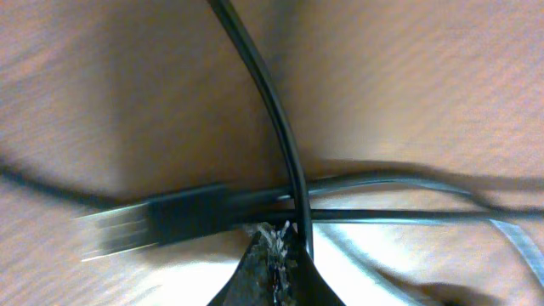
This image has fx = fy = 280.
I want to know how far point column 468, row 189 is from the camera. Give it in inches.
~4.0 inches
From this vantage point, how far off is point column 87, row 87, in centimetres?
~8.4 centimetres
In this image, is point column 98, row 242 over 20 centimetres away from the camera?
nope
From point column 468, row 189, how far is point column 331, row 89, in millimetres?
~65 millimetres
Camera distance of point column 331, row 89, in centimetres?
~9.0 centimetres
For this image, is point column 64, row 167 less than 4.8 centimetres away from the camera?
nope
